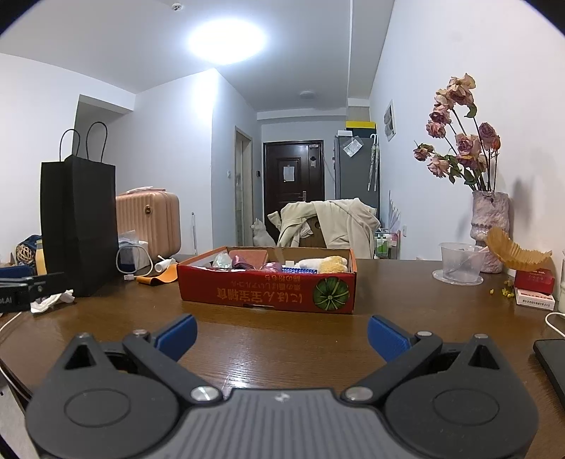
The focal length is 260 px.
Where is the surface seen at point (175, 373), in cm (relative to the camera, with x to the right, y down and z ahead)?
(-3.0, 3.3, 6.3)

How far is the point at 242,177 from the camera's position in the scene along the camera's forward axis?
4.136m

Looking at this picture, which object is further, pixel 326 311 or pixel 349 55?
pixel 349 55

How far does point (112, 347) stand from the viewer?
0.074 meters

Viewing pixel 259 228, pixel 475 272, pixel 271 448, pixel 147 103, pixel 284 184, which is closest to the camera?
pixel 271 448

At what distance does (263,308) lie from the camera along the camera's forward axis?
447 millimetres

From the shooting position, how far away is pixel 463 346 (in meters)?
0.073

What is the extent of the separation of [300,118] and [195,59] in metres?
2.544

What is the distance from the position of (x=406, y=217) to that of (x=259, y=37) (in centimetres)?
228.8

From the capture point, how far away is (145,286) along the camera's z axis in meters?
0.558

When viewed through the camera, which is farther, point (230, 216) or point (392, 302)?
point (230, 216)

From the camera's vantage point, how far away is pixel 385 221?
8.987 ft

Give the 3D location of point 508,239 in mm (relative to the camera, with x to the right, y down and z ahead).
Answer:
(574, -39, 488)

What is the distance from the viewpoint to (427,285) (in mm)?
535

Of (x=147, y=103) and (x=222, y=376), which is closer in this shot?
(x=222, y=376)

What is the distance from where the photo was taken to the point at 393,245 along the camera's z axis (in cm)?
211.6

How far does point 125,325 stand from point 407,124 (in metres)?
2.030

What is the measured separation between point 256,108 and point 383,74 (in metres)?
2.735

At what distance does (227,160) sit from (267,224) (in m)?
1.918

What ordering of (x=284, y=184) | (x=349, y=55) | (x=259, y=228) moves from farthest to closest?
1. (x=284, y=184)
2. (x=259, y=228)
3. (x=349, y=55)

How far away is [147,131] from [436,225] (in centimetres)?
344.7

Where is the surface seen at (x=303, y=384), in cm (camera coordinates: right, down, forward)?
(2.0, 13.3, 24.7)

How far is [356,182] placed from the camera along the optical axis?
3052mm
